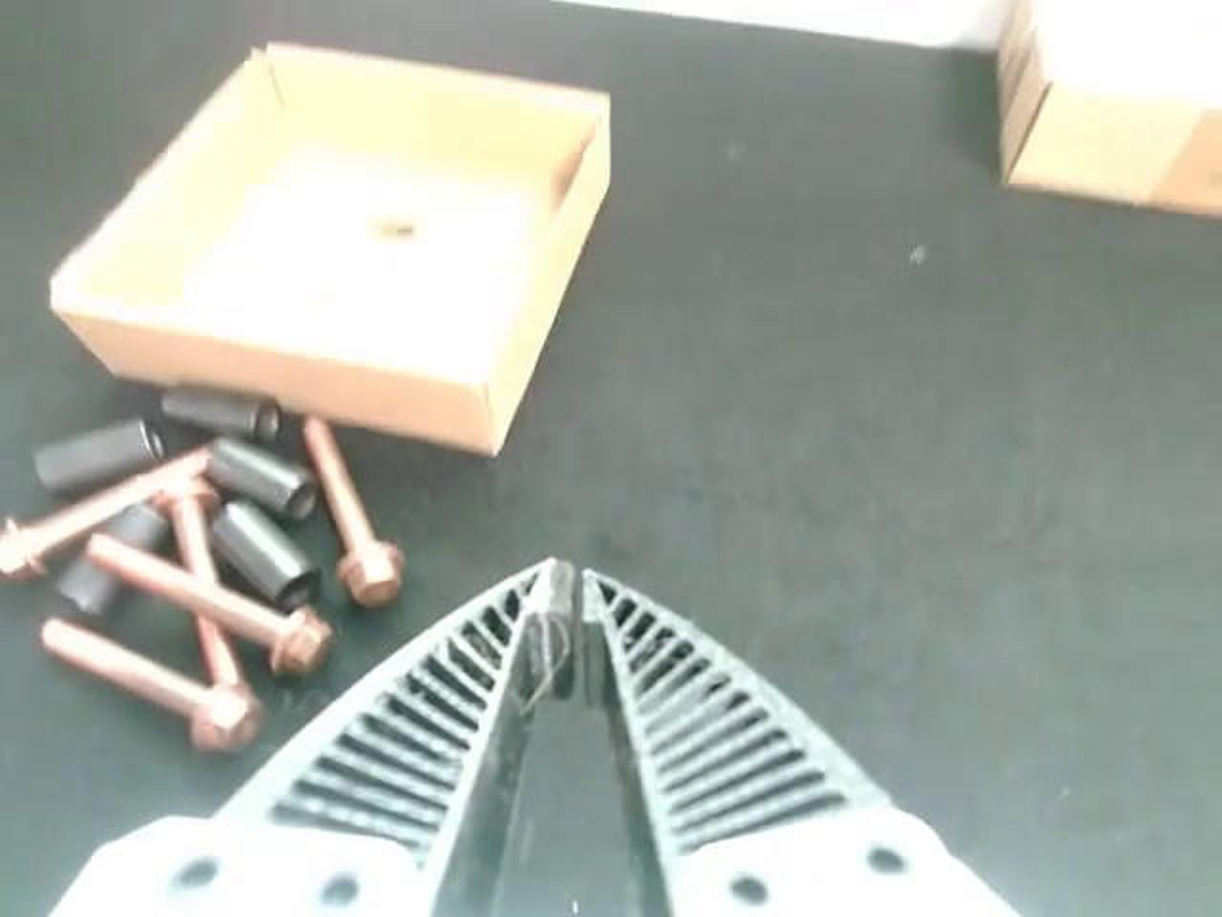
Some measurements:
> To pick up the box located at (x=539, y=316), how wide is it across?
0.165 m
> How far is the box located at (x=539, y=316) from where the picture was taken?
0.322 m
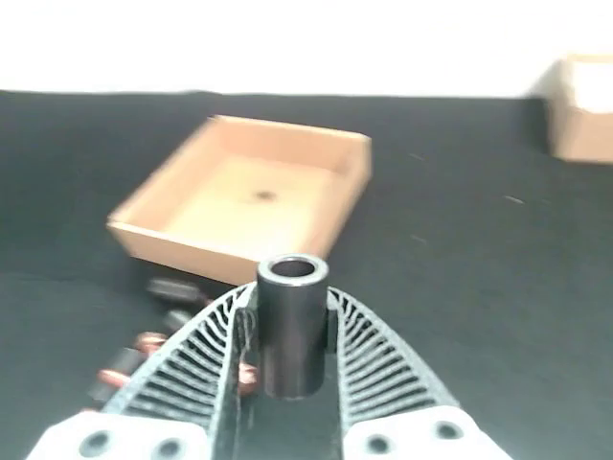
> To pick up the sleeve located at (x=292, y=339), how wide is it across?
0.019 m
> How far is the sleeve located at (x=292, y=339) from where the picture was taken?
0.119 m
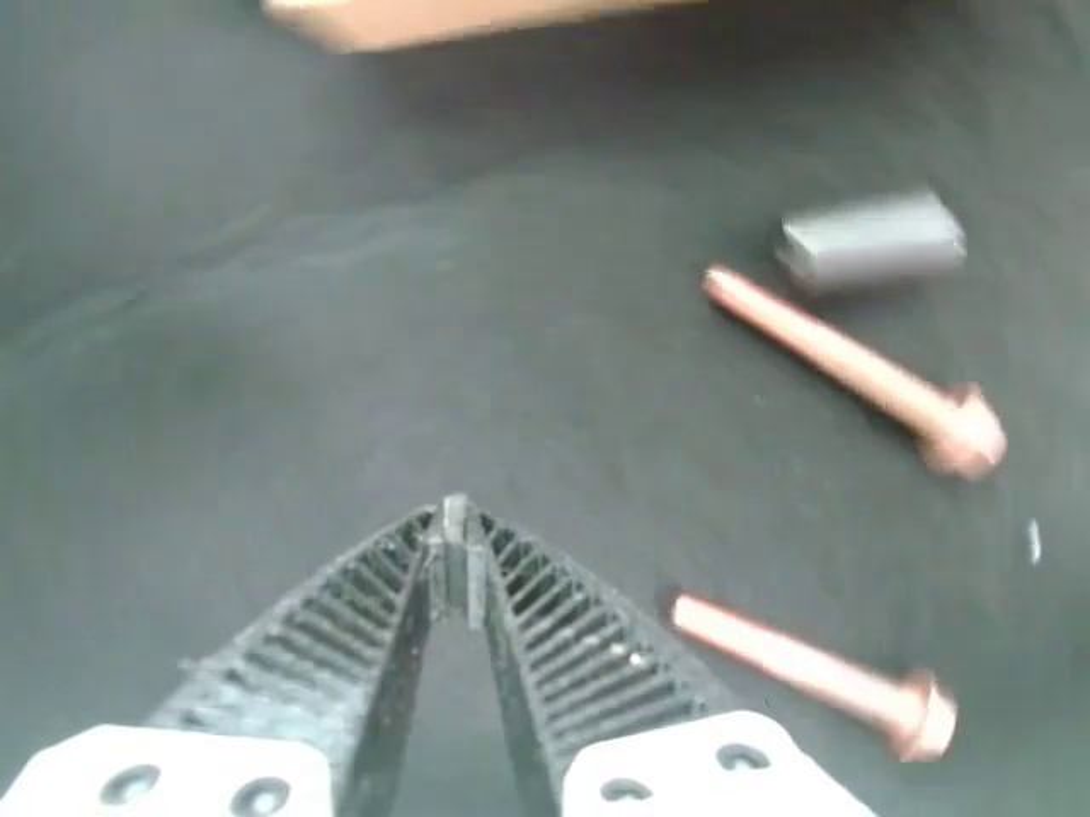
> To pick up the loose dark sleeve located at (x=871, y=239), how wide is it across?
0.021 m
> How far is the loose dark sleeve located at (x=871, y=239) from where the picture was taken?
0.185 m
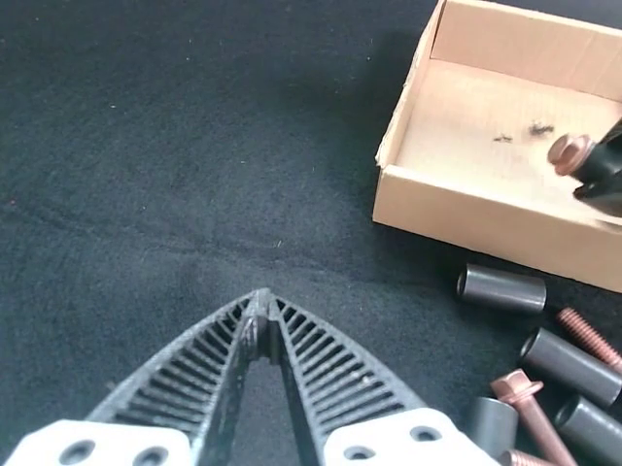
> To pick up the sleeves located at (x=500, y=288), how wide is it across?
0.016 m
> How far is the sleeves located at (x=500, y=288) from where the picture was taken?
0.190 m
